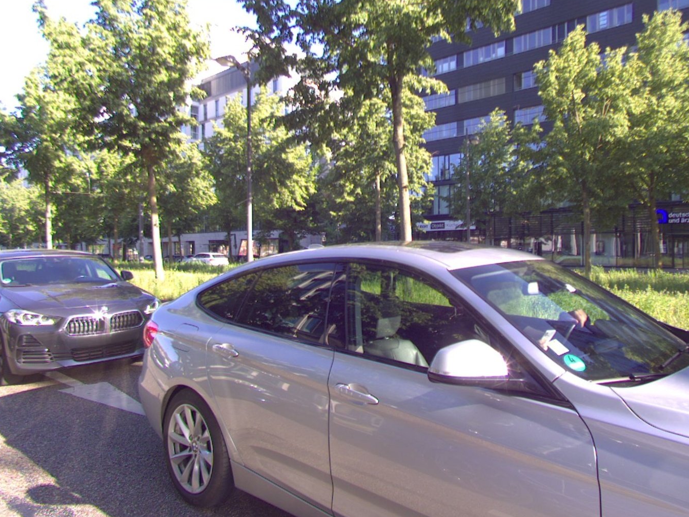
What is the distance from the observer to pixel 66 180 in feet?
73.5

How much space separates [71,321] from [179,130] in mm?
11246

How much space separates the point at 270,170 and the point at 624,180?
19118mm

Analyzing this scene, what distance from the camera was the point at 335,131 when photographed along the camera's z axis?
11.0 meters

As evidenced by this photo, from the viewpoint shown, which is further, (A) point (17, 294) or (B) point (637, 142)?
(B) point (637, 142)

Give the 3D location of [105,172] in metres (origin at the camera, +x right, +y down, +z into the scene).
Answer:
(-19.85, -6.94, 43.12)

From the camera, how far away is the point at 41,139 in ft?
81.6

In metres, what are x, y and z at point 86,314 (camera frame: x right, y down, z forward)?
(-2.86, 0.60, 5.81)

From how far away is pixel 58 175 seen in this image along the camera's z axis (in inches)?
883

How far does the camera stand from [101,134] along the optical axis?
16406mm

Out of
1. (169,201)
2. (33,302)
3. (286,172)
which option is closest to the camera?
(33,302)

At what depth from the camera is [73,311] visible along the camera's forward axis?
5906 millimetres

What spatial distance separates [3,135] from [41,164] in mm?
1854

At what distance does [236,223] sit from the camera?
2049 inches

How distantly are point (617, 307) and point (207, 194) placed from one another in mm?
38746

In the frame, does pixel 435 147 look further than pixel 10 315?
Yes

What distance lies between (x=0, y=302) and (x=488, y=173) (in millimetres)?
28017

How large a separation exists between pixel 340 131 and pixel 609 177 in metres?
21.0

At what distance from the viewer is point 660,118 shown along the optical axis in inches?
963

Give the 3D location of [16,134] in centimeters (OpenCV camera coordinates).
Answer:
(-1468, -539, 2329)

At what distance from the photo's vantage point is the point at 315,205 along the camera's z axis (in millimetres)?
45299

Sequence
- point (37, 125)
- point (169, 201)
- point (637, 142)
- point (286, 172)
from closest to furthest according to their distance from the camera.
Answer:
1. point (637, 142)
2. point (37, 125)
3. point (286, 172)
4. point (169, 201)

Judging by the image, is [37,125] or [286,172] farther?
[286,172]
